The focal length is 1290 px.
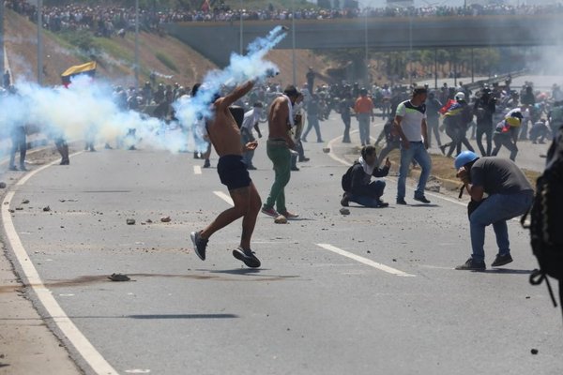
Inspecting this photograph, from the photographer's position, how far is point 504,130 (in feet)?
102

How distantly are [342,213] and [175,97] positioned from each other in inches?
746

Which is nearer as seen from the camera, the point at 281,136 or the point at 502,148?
the point at 281,136

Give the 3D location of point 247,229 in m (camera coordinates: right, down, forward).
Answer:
(-0.34, 0.41, 12.60)

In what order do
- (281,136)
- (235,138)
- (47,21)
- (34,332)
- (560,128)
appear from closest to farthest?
1. (560,128)
2. (34,332)
3. (235,138)
4. (281,136)
5. (47,21)

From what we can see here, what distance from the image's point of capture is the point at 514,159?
1312 inches

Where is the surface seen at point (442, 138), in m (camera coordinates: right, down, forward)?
(5.99, -1.83, 47.94)

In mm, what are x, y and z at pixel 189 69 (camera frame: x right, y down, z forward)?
(-5623, -7165, 78312)

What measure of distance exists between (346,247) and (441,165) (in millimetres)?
13370

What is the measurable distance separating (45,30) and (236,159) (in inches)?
2435

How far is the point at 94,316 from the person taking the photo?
31.7ft

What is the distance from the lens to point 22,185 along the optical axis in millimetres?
24406

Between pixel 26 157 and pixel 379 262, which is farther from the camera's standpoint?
pixel 26 157

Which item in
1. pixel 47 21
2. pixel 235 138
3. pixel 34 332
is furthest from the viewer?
pixel 47 21

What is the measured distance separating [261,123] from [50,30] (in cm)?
2134

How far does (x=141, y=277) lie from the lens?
11859 millimetres

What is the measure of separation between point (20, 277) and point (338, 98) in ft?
207

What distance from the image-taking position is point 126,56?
7544 centimetres

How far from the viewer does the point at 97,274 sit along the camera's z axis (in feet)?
39.7

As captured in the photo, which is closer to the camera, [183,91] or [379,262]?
[379,262]

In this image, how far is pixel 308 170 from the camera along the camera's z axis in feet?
95.6

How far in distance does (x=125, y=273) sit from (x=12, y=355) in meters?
4.02

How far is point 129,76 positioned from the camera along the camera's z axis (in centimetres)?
7106
